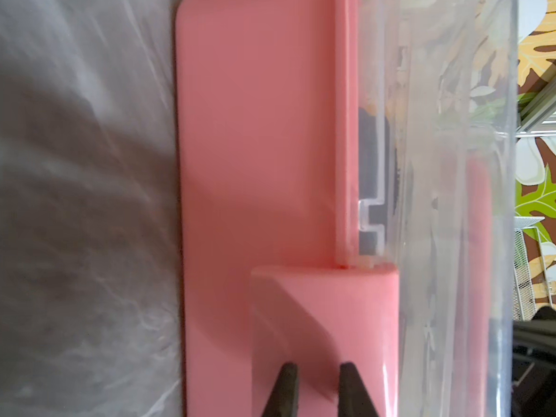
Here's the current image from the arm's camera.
Compute the depth of the spot at pixel (262, 159) in camera coordinates.
(1) 15 inches
(2) 8 inches
(3) 5 inches
(4) 28 inches

3

I need the actual distance from the spot at pixel (181, 401) to the spot at pixel (208, 35), not the on-screen one.
(1) 5 inches
(2) 3 inches
(3) 2 inches
(4) 9 inches

1

If you stretched a string from the spot at pixel (54, 152) straight to the spot at pixel (182, 218), how long would it be?
(1) 1 inch
(2) 7 inches
(3) 4 inches
(4) 2 inches

4

Going by depth from the camera, is the spot at pixel (78, 408) the nearer one relative to the spot at pixel (181, 401)?
(1) No
(2) Yes

2

Is the spot at pixel (208, 35) out past 10 inches from the camera?
(1) Yes
(2) No

2

